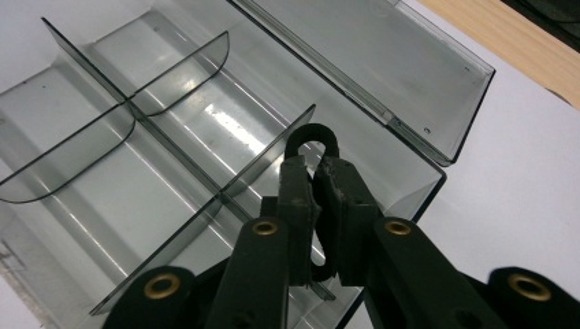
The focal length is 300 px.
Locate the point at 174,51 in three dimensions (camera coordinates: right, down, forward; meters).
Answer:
(-0.066, -0.065, 0.170)

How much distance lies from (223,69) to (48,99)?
3.52 inches

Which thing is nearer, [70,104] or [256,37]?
[70,104]

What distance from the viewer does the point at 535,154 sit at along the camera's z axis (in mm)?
181

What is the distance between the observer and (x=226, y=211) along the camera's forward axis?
0.139 meters

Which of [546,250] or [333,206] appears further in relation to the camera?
[546,250]

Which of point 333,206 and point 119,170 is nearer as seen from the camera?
point 333,206

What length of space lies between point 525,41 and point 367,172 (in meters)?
0.217

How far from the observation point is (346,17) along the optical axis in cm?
20.1

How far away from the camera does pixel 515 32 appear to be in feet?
0.834

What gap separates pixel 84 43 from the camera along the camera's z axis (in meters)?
0.165

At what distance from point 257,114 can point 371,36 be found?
0.099m

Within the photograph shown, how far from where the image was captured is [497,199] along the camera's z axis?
0.166 meters

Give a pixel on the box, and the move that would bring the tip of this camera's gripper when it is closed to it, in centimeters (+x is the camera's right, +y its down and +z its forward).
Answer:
(170, 156), offset (-6.7, -1.2, 3.3)

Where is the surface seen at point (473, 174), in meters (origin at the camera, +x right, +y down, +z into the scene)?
(0.107, 0.006, 0.170)

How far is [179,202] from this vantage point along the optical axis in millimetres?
139

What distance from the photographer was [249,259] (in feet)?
0.199

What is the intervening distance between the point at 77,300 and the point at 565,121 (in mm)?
290
